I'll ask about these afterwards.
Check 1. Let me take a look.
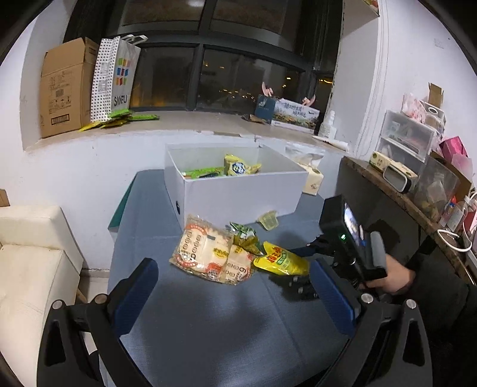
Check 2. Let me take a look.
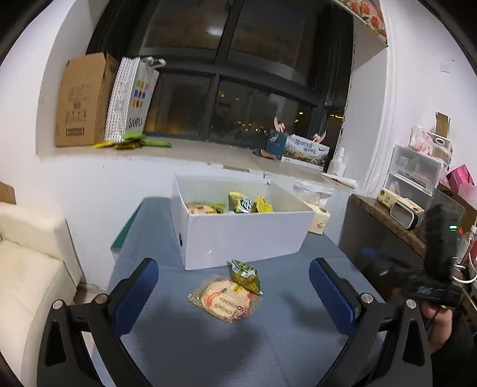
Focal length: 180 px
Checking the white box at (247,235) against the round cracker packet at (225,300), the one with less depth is the round cracker packet.
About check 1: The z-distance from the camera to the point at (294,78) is 96.3cm.
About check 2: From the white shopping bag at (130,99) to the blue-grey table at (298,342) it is 95.1cm.
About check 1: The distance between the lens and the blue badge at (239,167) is 46.1cm.
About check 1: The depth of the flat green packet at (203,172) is 41.6cm.
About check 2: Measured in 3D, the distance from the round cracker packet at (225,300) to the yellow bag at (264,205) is 25.4cm.
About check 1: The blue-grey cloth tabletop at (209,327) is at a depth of 20.1cm.
